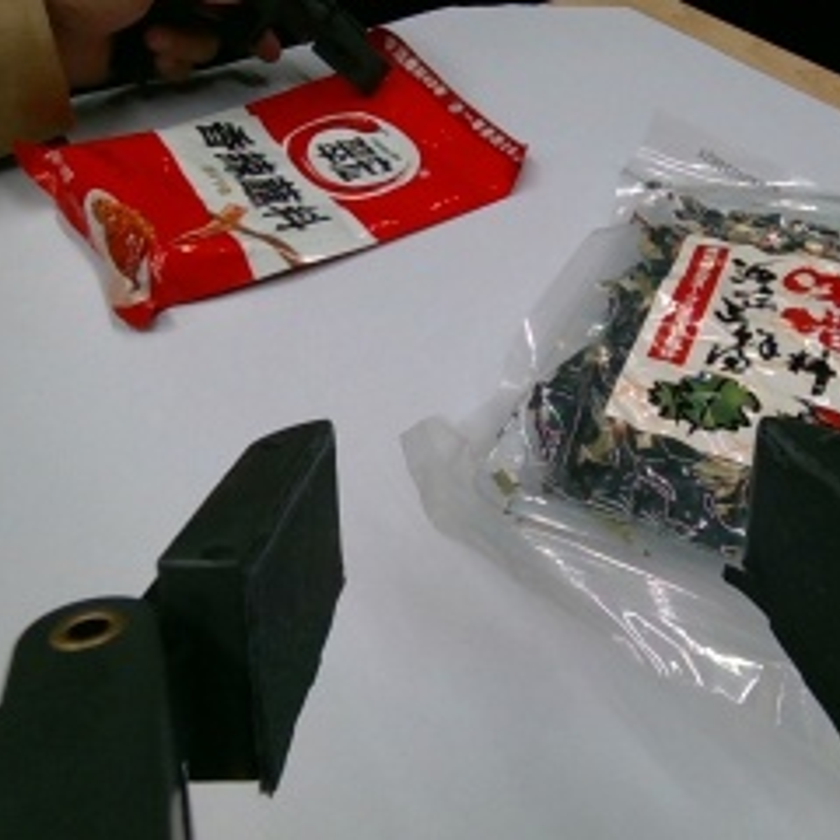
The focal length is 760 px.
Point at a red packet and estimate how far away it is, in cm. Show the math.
Pixel: (211, 201)
Endpoints: (86, 235), (465, 100)
Size in pixels = sqrt((465 - 86)^2 + (235 - 100)^2) = 402 px
Actual size ≈ 20.2 cm
Distance from the camera = focal length * actual size / size in pixels = 760 * 20.2 / 402 = 38.2 cm
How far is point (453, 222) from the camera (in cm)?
35.8
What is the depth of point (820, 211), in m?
0.335
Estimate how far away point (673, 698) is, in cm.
20.5
